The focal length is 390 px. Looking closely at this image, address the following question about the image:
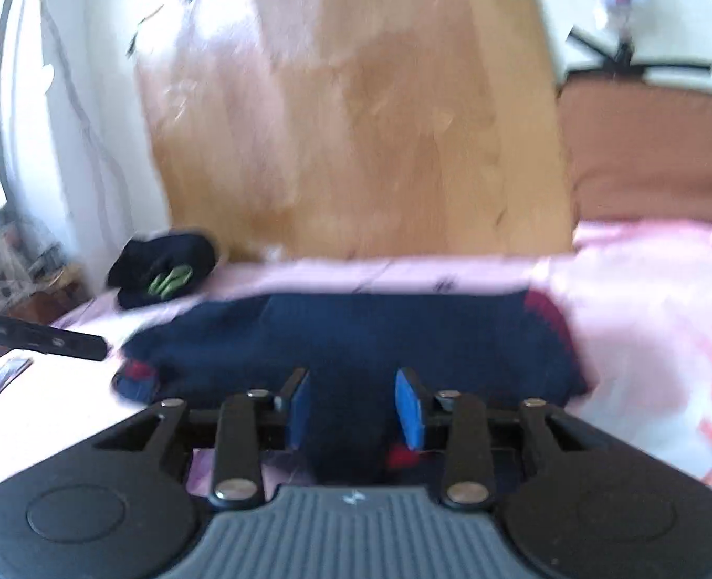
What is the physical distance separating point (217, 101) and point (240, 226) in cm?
21.6

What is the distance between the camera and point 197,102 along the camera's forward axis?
0.560 m

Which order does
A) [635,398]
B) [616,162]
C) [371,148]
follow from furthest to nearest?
[371,148] > [616,162] > [635,398]

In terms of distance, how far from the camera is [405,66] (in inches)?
15.76

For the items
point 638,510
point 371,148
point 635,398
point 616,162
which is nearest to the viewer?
point 638,510

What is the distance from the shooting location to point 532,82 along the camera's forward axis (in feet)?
1.124

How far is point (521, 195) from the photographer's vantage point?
0.405 m

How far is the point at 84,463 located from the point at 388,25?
1.603ft

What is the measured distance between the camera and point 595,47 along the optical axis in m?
0.302

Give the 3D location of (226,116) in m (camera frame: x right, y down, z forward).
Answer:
(-0.207, -0.274, 0.547)

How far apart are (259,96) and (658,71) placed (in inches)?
20.84

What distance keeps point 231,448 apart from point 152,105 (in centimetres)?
74.9

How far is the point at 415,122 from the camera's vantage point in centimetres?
43.0

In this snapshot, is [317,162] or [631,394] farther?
[317,162]

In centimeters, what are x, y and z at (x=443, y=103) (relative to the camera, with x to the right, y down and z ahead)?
(10.0, -21.5, 40.3)

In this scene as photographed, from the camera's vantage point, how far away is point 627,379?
21.2 centimetres

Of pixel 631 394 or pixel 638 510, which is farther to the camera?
pixel 631 394

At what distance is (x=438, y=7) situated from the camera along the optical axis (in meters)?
0.350

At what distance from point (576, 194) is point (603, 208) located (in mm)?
38

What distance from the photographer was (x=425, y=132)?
0.430 metres

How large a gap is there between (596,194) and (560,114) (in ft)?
0.323

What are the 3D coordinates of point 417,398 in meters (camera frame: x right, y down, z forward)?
(0.016, 0.029, 0.100)
